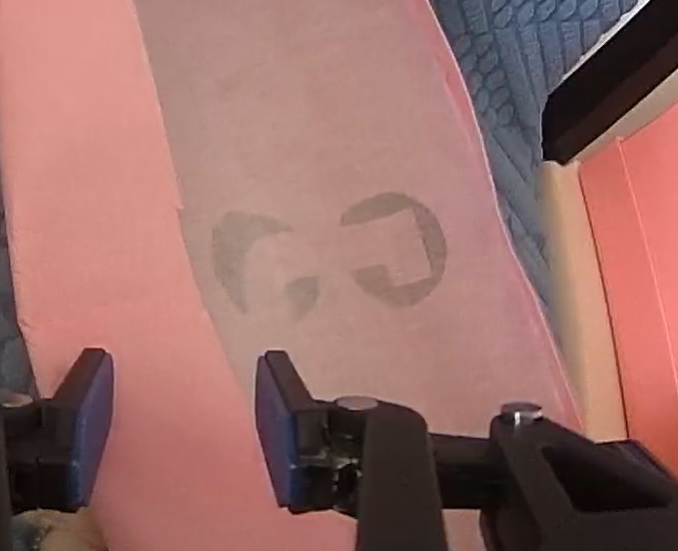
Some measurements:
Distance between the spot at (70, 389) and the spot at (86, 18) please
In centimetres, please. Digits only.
9.8

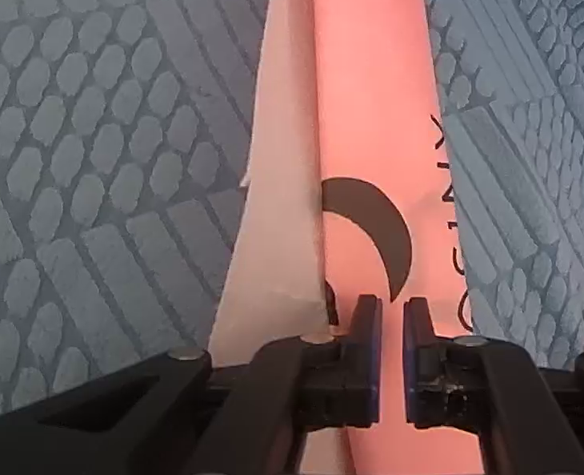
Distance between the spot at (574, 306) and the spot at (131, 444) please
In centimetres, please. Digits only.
23.1

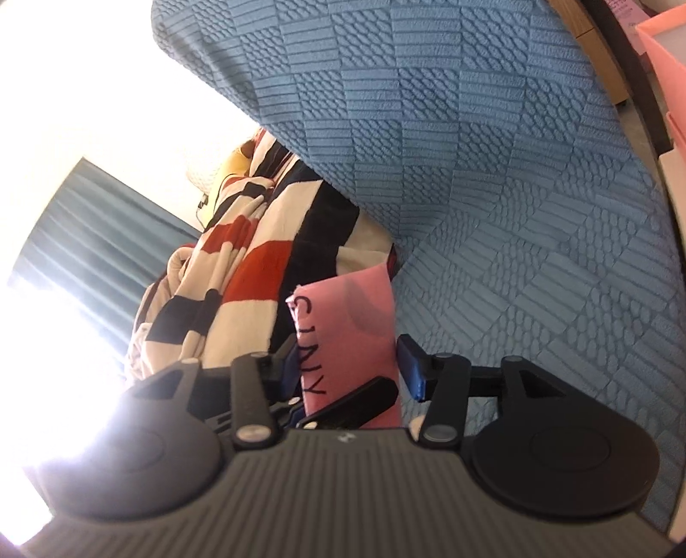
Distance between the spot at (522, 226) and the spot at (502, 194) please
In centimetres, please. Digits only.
5.6

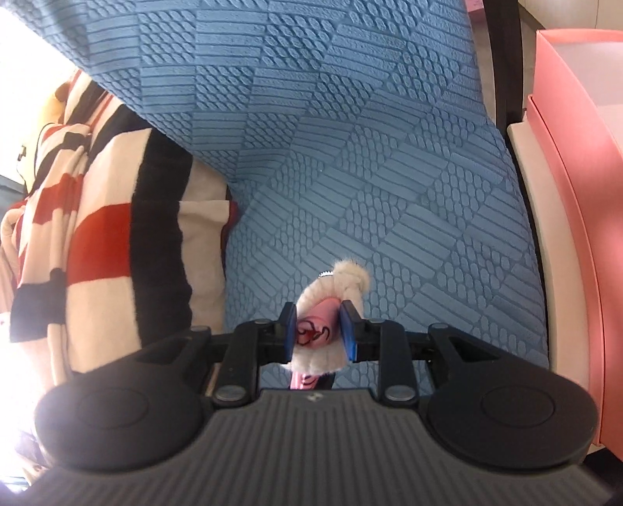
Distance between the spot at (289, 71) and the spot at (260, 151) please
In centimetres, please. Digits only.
12.7

